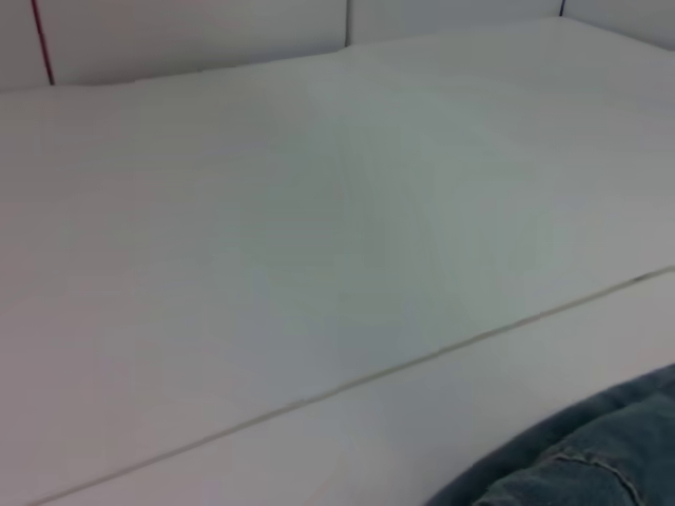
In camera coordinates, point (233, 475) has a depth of 32.1 cm.
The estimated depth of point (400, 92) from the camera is 77.8 cm.
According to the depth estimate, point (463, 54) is 90.7 cm from the camera.
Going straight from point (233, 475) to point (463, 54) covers 74.4 cm.
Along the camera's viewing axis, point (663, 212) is 54.5 cm out.
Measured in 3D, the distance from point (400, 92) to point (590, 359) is 47.1 cm.
